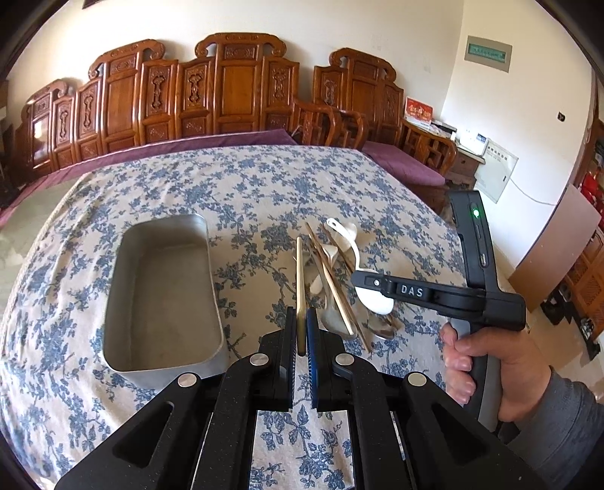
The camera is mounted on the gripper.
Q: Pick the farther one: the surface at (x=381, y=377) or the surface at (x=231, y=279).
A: The surface at (x=231, y=279).
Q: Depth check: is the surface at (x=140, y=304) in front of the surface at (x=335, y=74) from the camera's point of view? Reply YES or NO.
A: YES.
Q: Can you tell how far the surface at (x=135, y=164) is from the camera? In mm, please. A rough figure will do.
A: 517mm.
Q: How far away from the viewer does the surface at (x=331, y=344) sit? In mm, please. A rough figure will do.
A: 91mm.
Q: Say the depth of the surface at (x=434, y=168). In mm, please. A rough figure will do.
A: 1220mm.
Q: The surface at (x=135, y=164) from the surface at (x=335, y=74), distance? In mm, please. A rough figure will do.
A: 1277mm.
